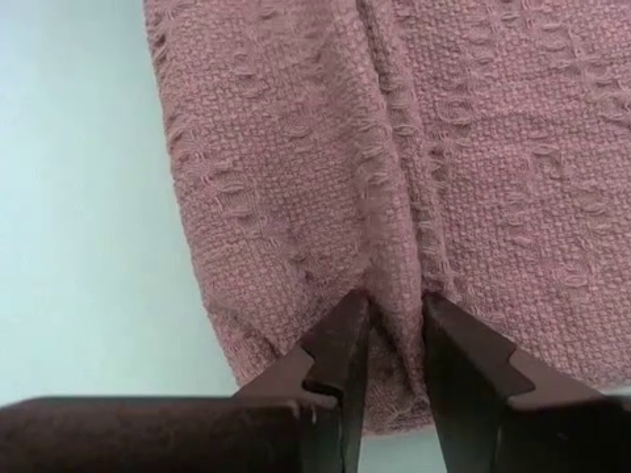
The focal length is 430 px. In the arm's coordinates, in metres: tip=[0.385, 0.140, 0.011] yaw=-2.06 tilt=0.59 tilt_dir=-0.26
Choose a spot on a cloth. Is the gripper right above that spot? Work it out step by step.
Cloth: pixel (494, 151)
Going straight down, the gripper lands at: (388, 310)
Gap right in the picture: about 0.030 m
Gap up in the picture: about 0.044 m
Picture right, in the arm's axes = (cos(yaw), sin(yaw)) = (cos(-2.06), sin(-2.06)) = (-0.470, -0.883)
Picture up, in the arm's axes = (-sin(yaw), cos(yaw)) = (0.883, -0.470)
Move = gap right * picture right + gap up * picture up = 0.030 * (-0.470, -0.883) + 0.044 * (0.883, -0.470) = (0.025, -0.047) m
New position = tip + move = (0.385, 0.140) + (0.025, -0.047) = (0.410, 0.093) m
Length of the move = sqrt(0.025^2 + (-0.047)^2) = 0.053 m
Lined up (within 0.02 m)? 0.053 >= 0.02, so no
